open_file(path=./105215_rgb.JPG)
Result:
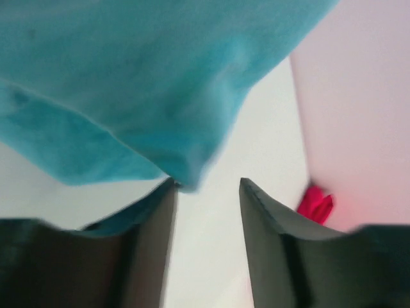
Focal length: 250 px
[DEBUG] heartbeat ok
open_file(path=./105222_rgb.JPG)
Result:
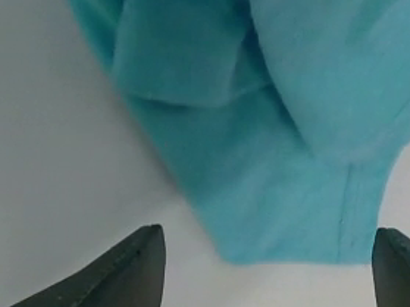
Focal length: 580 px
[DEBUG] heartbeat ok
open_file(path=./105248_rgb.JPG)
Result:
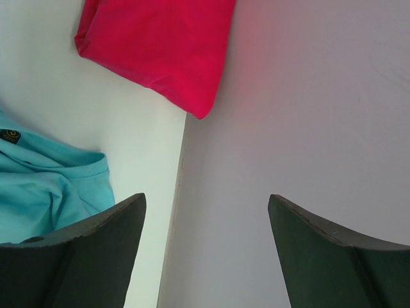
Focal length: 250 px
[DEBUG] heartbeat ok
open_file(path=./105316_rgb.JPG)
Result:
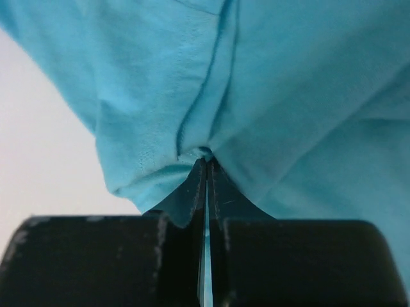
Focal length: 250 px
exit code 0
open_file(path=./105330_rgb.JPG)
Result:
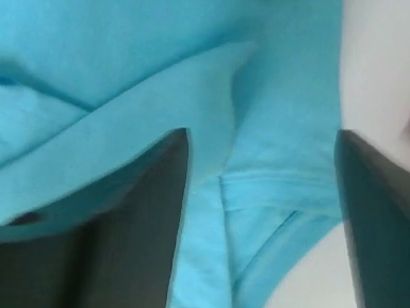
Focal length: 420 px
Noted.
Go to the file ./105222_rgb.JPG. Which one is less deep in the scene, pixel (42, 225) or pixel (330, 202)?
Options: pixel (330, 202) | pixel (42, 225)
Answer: pixel (42, 225)
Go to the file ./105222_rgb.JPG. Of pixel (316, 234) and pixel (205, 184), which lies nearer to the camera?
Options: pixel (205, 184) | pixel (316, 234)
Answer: pixel (205, 184)
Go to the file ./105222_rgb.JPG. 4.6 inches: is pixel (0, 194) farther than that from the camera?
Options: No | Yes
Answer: Yes
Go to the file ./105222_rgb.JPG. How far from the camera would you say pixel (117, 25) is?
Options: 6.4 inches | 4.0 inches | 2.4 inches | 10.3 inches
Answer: 6.4 inches
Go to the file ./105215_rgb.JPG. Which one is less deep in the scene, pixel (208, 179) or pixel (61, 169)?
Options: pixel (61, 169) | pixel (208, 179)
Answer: pixel (61, 169)
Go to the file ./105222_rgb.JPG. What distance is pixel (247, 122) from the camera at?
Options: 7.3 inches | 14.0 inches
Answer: 7.3 inches
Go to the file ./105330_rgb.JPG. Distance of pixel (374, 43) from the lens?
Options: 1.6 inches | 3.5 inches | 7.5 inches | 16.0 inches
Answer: 7.5 inches
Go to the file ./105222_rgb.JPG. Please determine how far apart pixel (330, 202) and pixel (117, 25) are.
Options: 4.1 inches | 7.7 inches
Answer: 4.1 inches
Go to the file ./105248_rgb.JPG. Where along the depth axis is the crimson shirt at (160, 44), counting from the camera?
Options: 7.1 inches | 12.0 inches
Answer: 12.0 inches
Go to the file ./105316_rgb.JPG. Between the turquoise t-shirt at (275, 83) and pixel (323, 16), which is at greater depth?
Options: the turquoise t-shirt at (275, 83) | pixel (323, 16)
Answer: the turquoise t-shirt at (275, 83)
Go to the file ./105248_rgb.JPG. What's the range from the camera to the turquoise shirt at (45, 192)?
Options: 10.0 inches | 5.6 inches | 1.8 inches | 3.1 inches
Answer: 10.0 inches
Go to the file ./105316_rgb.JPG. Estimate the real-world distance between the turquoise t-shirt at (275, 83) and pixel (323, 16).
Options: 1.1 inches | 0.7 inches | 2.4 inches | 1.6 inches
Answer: 1.6 inches
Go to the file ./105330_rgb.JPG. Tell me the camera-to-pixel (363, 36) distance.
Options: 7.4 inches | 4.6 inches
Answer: 7.4 inches
